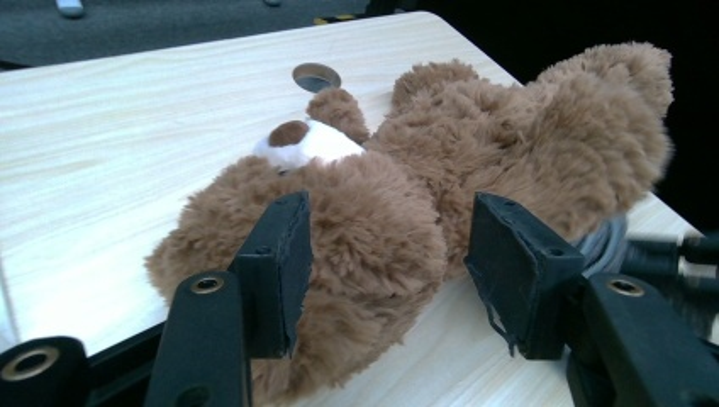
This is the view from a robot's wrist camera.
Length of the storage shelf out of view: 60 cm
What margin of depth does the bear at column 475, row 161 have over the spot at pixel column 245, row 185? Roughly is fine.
5 cm.
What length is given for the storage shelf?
60 cm
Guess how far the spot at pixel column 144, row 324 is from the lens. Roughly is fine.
21 cm.
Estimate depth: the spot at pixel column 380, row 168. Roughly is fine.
16 cm.
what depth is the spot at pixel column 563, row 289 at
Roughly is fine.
7 cm.
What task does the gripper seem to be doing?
It seems to be reaching to grasp a soft toy on the table.
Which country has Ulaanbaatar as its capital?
Ulaanbaatar is the capital of Mongolia.
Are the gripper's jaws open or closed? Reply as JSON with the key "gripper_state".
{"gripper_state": "open"}
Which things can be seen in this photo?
A brown plush toy, a light wooden tabletop with a round hole, black gripper fingers, some grey cable and a dark carpeted floor are in view.
